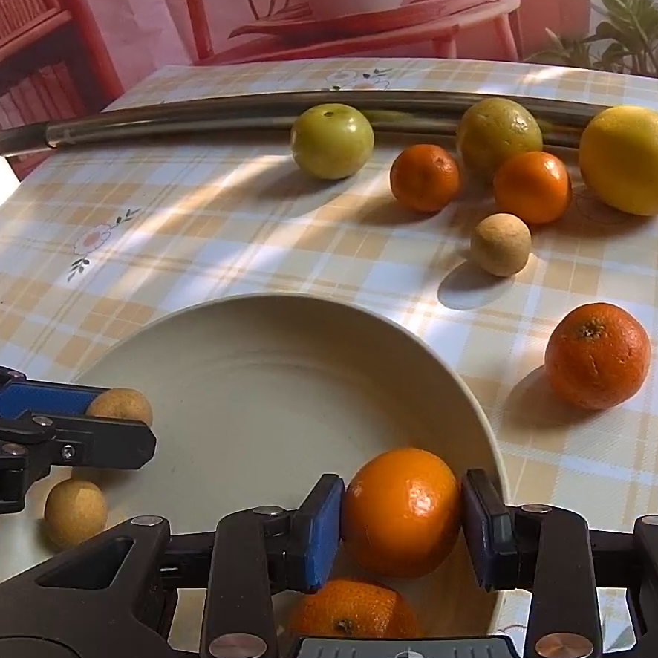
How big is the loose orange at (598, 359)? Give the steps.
Actual span: about 3.8 cm
Opposite edges: (598, 302), (598, 411)
Span in pixels = 411 - 302 = 109 px
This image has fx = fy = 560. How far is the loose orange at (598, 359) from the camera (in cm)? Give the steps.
Distance = focal length * actual span / span in pixels = 560 * 3.8 / 109 = 19.5 cm
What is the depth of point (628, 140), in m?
0.227
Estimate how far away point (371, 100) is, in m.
0.322
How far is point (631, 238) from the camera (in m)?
0.251
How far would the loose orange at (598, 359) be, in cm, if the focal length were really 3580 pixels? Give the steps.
Distance = focal length * actual span / span in pixels = 3580 * 3.8 / 109 = 124.8 cm
